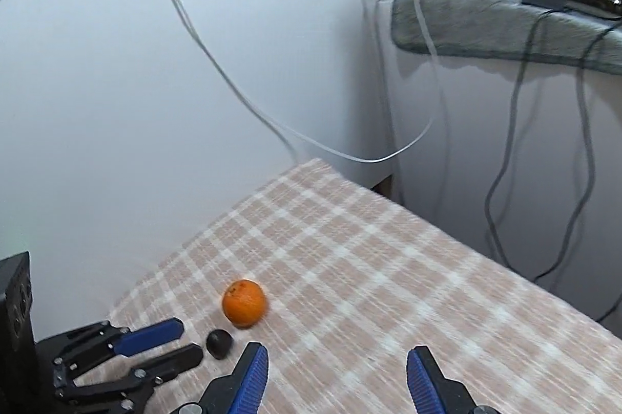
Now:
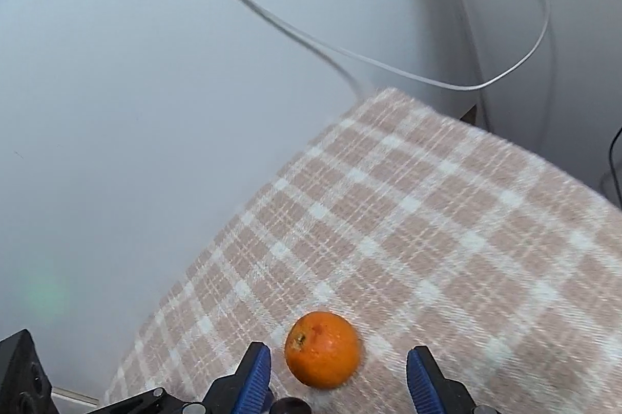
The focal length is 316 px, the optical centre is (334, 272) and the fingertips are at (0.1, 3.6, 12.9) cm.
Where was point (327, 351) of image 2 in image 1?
[246, 297]
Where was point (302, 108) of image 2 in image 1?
[256, 166]
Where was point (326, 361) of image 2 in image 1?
[245, 303]
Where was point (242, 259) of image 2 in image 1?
[201, 257]
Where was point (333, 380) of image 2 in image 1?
[248, 318]
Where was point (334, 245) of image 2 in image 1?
[261, 252]
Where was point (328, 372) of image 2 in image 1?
[245, 310]
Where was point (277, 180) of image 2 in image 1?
[231, 211]
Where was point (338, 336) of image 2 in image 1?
[254, 291]
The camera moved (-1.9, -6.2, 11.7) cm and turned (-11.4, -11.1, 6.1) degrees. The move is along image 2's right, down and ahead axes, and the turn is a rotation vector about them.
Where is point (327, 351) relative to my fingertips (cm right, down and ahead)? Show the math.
In image 1: (246, 297)
Lens distortion: small
Without the rotation = (246, 297) rotated by (11.4, 11.1, -6.1) degrees = (309, 240)
Disparity in y = 240 - 351 = -111 px
Pixels from centre = 240 - 272 = -32 px
Depth = (focal length * move down - pixels from centre * move ahead) / disparity = (316 * (-6.2) - (-32) * 11.7) / (-111) = (-1959.2 - (-374.4)) / (-111) = -1584.8 / (-111) = 14.3 cm
Right of the camera ~ -0.4 cm
Down from the camera ~ 3.7 cm
Offset = (right, down, depth) - fingertips = (-0.4, 3.7, 14.3) - (0.1, 3.6, 12.9) = (-0.5, 0.1, 1.4) cm
Would the fingertips close on that exact spot? maybe
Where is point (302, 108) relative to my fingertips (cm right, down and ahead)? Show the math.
In image 1: (256, 166)
Lens distortion: too large to triangulate
Estimated depth ~ 24.2 cm
Right of the camera ~ -2.7 cm
Down from the camera ~ -13.9 cm
Offset = (right, down, depth) - fingertips = (-2.7, -13.9, 24.2) - (0.1, 3.6, 12.9) = (-2.8, -17.5, 11.3) cm
Would the fingertips close on that exact spot? no
